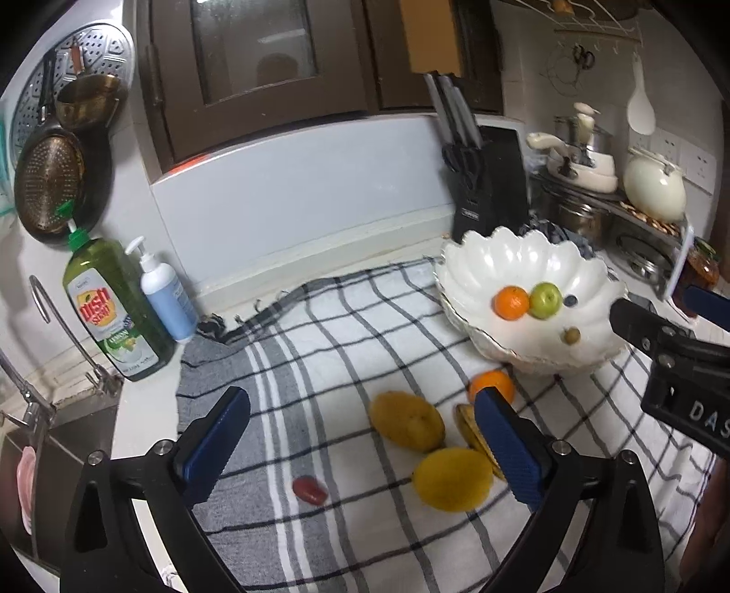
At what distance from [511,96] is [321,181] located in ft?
1.807

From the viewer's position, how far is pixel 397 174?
1.530 ft

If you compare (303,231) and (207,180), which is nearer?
(207,180)

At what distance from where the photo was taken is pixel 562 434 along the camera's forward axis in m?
0.213

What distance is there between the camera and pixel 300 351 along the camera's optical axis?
0.360m

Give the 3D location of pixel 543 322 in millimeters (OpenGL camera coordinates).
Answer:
(246, -17, -324)

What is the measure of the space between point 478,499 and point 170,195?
0.521m

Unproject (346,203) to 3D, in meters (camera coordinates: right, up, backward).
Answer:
(-0.026, 0.186, -0.465)

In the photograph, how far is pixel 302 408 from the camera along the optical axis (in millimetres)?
292

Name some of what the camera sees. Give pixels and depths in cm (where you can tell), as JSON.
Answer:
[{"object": "small red fruit", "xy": [310, 489], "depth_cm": 20.7}, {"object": "pump bottle", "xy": [167, 297], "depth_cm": 34.4}, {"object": "sink", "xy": [59, 438]}, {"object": "white scalloped bowl", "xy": [502, 260], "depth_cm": 40.8}]

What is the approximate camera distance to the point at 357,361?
0.336m

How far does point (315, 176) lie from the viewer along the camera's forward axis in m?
0.415

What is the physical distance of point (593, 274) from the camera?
1.058 feet

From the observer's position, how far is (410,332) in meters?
0.362

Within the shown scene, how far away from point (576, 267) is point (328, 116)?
1.564 feet

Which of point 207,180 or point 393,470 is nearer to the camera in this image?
point 393,470

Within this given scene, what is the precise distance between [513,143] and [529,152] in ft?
0.524
